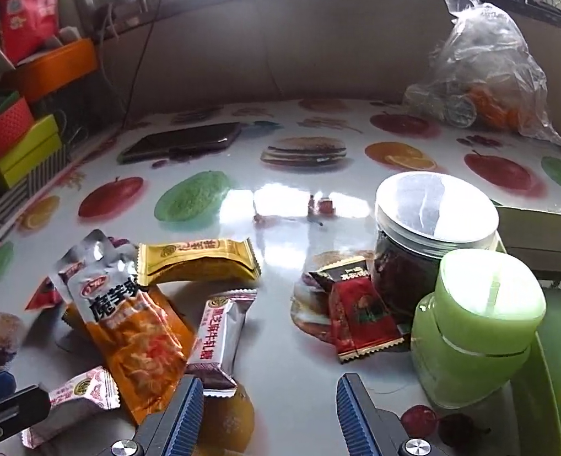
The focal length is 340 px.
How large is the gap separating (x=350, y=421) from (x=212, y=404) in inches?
3.44

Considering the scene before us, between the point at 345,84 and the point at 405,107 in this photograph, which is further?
the point at 345,84

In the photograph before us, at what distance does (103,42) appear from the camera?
1.857 ft

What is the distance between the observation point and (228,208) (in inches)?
11.62

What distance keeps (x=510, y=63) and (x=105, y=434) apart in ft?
1.80

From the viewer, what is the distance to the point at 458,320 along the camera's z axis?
0.364 ft

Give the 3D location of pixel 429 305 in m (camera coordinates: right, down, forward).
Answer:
(0.068, 0.033, 0.140)

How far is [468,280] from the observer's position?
119 mm

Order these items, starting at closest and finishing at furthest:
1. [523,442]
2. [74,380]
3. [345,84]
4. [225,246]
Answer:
[523,442] < [74,380] < [225,246] < [345,84]

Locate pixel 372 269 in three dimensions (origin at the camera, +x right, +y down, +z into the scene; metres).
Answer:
(0.058, 0.025, 0.207)

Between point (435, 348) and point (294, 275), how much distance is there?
11.2 cm

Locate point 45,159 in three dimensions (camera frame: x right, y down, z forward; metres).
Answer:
(-0.392, -0.138, 0.470)

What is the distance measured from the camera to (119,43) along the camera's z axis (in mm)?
563

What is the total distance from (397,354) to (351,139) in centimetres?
28.8

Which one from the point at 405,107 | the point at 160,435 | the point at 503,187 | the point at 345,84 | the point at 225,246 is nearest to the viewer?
the point at 160,435

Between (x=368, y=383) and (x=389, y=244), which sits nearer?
(x=368, y=383)

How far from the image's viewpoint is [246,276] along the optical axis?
0.22 meters

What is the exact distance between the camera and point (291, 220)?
27.0 cm

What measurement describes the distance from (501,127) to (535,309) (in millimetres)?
418

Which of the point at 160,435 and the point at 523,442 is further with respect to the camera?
the point at 523,442

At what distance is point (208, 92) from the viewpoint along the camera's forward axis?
604mm

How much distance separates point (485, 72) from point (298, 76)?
1.043 ft

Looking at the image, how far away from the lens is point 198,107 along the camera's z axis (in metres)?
0.60
